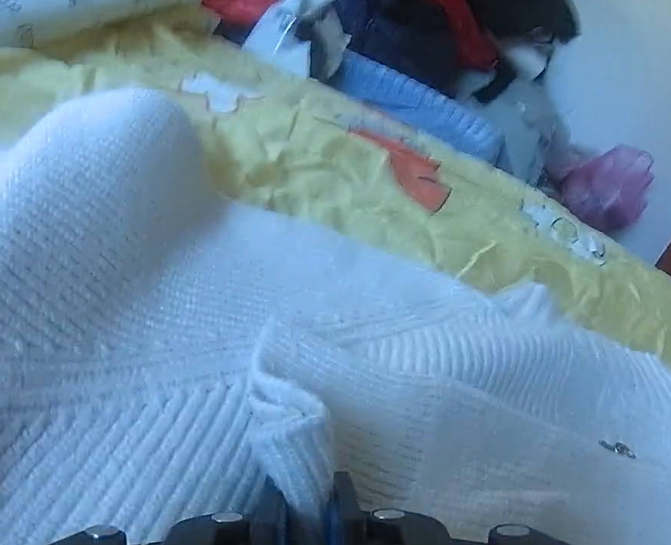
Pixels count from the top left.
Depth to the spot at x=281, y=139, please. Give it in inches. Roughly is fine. ~15in
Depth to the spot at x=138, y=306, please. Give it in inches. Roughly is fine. ~7in
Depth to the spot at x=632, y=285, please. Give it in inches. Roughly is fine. ~18in
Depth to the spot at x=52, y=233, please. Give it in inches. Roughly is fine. ~6in
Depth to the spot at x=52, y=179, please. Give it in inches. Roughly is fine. ~6in
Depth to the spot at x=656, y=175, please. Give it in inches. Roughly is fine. ~76in
